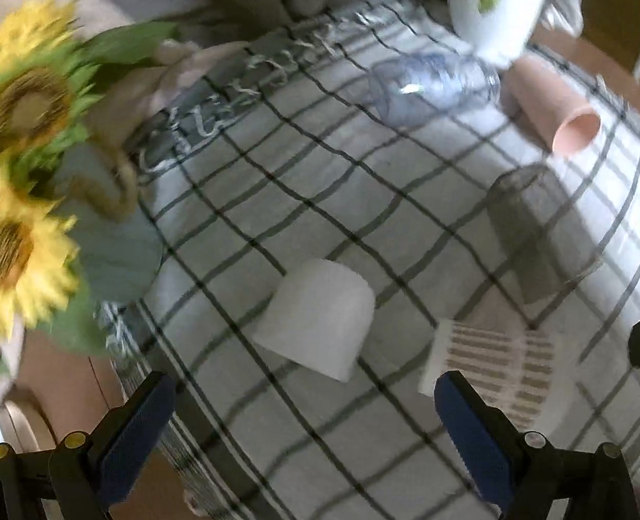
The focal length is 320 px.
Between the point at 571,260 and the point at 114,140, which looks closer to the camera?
the point at 571,260

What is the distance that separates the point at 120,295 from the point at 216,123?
22.2 centimetres

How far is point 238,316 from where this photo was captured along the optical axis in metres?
0.253

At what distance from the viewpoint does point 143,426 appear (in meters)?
0.075

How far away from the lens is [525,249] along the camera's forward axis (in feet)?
0.753

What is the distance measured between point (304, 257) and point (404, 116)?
0.550ft

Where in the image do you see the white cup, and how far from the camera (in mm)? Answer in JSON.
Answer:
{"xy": [316, 318], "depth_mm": 184}

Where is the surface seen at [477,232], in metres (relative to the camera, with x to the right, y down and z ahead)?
(0.132, -0.025, 0.243)

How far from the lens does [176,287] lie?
0.274 meters

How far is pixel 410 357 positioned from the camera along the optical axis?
0.716ft

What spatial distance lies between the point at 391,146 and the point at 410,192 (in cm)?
5.5

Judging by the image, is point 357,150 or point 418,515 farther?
point 357,150

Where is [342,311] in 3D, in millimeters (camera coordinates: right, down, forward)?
(14, 31, 189)

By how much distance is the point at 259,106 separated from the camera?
0.338 metres

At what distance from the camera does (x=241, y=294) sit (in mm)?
260

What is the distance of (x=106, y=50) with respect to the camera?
0.560 feet

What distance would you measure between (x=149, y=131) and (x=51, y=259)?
10.29 inches

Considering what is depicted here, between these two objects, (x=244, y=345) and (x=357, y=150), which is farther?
(x=357, y=150)
